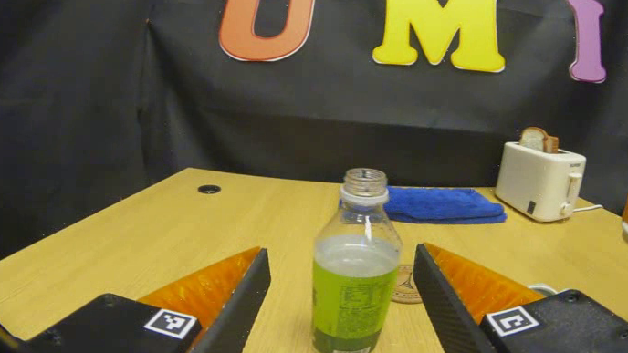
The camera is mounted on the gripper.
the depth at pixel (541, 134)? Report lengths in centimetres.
approx. 48.5 cm
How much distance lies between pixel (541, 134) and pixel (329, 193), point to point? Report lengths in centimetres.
approx. 51.0 cm
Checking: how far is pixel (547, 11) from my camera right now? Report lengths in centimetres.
approx. 45.3 cm
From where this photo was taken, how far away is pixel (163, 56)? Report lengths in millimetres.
approx. 687 mm
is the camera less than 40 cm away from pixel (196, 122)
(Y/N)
N
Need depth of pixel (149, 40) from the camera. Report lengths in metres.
approx. 0.667 m
